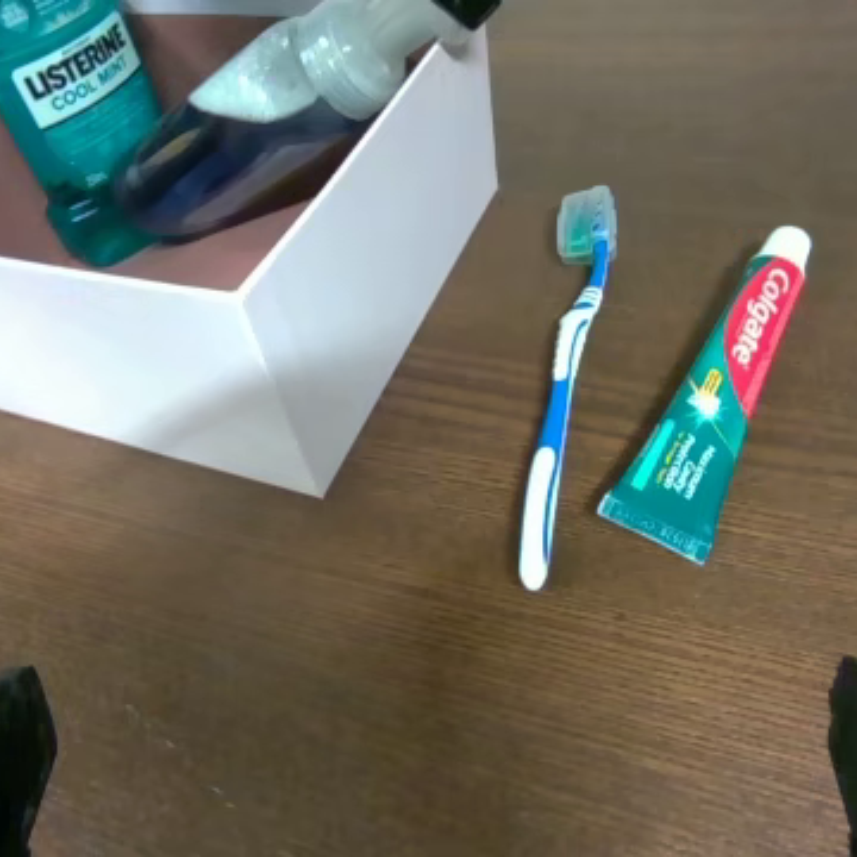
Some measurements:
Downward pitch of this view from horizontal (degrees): 49
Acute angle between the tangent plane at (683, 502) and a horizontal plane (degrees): 16
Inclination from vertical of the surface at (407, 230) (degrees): 1
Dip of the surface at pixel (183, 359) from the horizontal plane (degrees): 88
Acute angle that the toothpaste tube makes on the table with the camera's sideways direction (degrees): 54
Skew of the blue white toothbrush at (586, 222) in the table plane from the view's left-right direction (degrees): 80
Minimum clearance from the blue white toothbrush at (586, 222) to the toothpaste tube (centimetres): 1.3
